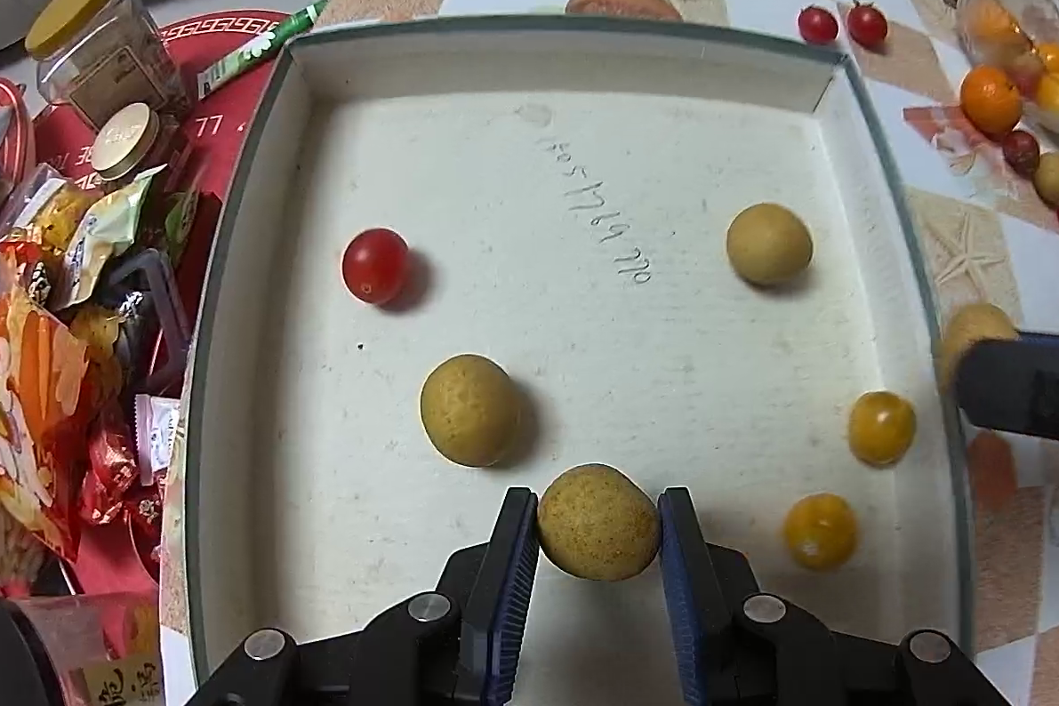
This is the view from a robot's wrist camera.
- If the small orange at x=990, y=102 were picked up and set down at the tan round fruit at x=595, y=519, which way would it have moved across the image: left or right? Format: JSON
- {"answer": "left"}
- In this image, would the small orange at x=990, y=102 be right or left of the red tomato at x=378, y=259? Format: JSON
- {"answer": "right"}
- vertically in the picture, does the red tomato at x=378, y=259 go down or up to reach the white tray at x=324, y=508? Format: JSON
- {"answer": "down"}
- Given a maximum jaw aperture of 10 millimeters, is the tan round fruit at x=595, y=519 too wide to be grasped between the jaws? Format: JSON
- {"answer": true}
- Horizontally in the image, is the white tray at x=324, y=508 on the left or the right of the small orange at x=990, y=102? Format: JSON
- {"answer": "left"}
